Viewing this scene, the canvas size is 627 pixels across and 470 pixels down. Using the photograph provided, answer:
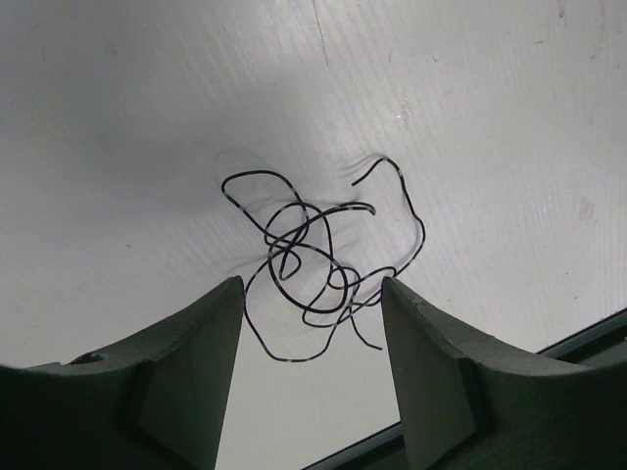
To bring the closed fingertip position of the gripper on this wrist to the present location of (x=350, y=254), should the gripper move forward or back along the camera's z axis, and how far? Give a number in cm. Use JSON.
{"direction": "forward", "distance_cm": 5.6}

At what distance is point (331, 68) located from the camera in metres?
0.15

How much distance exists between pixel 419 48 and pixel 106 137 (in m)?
0.13

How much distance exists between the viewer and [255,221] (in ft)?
0.60

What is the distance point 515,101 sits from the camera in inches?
7.06

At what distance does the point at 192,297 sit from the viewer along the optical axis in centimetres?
19.8

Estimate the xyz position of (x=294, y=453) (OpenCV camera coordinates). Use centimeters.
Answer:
(-1.6, 16.3, 29.3)

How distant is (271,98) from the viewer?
155 mm

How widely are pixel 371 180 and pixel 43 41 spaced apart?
13.8 cm

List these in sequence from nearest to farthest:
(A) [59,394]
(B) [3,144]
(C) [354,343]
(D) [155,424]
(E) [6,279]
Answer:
1. (A) [59,394]
2. (D) [155,424]
3. (B) [3,144]
4. (E) [6,279]
5. (C) [354,343]

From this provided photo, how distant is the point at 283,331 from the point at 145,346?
0.15m

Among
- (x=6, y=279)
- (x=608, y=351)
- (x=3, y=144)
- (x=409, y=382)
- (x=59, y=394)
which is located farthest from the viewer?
(x=608, y=351)

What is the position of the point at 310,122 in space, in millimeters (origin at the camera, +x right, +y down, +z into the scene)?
(-2, -50, 164)

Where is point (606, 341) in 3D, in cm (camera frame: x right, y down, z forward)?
(23.3, 8.0, 30.4)

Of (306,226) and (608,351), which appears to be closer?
(306,226)

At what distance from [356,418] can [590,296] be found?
0.623ft

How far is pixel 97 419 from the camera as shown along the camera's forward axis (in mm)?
53

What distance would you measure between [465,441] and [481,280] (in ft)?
0.61

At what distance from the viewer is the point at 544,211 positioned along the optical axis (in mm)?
219

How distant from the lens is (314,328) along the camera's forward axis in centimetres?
22.8

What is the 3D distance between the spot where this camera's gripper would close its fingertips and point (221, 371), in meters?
0.05

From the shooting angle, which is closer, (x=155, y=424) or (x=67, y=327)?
(x=155, y=424)

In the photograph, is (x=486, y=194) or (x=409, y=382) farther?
(x=486, y=194)

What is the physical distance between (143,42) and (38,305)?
132 millimetres

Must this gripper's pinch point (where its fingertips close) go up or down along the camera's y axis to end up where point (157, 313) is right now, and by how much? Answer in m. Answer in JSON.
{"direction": "down", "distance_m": 0.021}

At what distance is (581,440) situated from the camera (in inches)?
1.68

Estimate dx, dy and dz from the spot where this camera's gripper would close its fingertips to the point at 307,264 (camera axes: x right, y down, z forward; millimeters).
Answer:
(-3, -5, 53)
